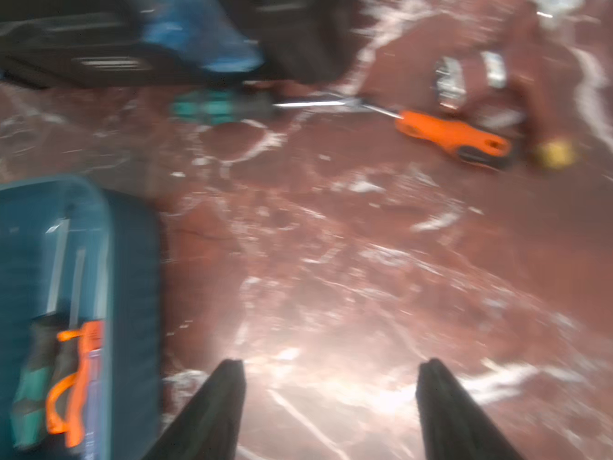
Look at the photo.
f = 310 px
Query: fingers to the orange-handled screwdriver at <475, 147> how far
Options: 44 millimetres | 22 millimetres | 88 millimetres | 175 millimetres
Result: 175 millimetres
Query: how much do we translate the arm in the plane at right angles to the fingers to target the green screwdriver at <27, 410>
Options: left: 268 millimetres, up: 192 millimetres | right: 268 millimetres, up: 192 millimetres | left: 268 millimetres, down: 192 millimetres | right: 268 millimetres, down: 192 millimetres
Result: left: 268 millimetres, down: 192 millimetres
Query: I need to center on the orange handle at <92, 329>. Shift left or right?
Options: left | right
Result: left
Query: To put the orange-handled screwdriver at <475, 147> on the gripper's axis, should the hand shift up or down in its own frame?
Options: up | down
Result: up
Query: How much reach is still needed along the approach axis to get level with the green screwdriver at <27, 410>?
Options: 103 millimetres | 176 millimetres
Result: 103 millimetres
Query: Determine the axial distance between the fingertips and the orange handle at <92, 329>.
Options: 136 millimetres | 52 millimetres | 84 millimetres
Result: 136 millimetres
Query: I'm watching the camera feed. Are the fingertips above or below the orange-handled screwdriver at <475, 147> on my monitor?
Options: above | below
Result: below
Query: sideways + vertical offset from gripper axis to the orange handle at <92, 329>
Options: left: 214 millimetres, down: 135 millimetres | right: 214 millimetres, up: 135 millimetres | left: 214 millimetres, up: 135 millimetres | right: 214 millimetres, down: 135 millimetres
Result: left: 214 millimetres, down: 135 millimetres
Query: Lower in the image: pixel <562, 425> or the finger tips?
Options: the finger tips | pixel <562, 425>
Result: pixel <562, 425>
